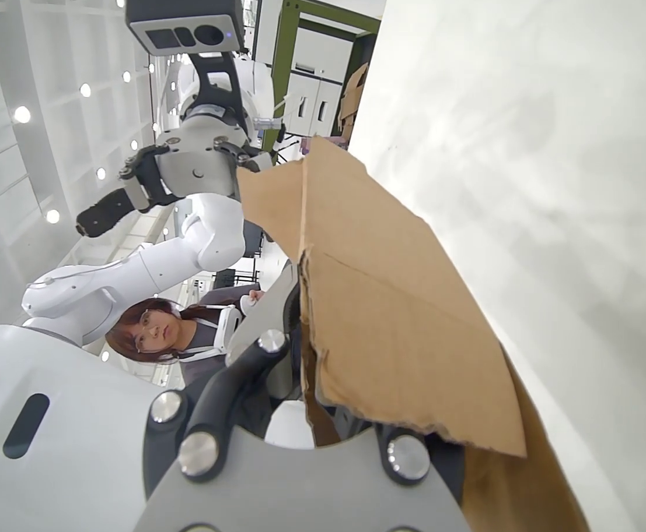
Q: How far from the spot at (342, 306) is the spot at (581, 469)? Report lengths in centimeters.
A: 21.5 centimeters
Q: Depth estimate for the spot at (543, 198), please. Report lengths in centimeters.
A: 20.3 centimeters
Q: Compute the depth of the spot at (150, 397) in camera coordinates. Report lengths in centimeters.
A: 38.5 centimeters
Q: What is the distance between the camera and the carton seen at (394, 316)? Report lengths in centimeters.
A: 8.6 centimeters
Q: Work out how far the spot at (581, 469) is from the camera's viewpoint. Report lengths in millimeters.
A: 163 millimeters
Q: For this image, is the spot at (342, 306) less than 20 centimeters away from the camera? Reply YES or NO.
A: YES
